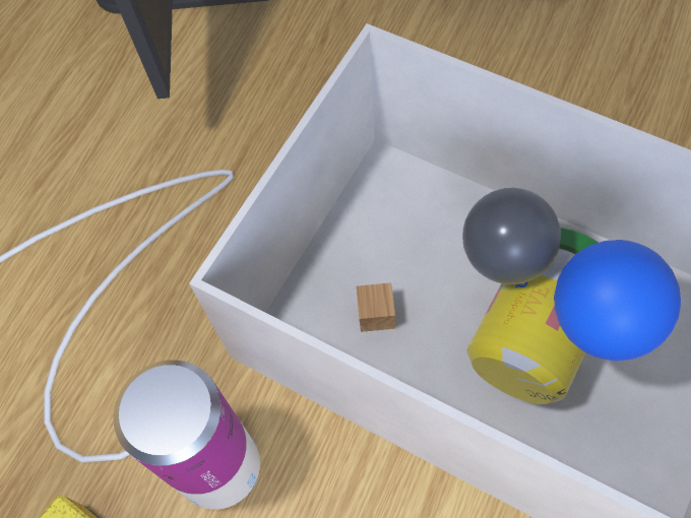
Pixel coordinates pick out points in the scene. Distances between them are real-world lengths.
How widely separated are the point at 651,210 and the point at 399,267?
16.7 centimetres

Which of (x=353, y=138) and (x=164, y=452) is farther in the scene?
(x=353, y=138)

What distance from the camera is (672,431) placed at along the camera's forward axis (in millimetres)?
512

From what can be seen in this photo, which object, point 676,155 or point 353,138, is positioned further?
point 353,138

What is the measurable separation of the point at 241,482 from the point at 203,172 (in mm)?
240

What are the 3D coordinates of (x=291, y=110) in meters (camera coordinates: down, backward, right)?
(-0.114, -0.640, -0.042)

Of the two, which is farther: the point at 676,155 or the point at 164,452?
the point at 676,155

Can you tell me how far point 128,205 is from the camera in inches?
24.06

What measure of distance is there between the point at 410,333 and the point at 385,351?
2.1cm

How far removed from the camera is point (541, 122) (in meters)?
0.503

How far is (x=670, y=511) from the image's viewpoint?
0.491 meters

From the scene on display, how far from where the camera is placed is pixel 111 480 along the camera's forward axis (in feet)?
1.714

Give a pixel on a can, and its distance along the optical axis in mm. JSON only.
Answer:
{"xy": [187, 434], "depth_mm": 396}

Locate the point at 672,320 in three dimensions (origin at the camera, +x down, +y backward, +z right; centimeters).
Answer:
(3.2, -43.4, 17.2)

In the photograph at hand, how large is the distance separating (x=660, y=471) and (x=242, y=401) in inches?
10.40

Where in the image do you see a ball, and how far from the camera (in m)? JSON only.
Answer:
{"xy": [617, 300], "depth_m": 0.425}

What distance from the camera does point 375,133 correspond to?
0.613 metres

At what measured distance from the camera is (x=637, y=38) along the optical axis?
25.61 inches

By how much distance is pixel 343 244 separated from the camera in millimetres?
583
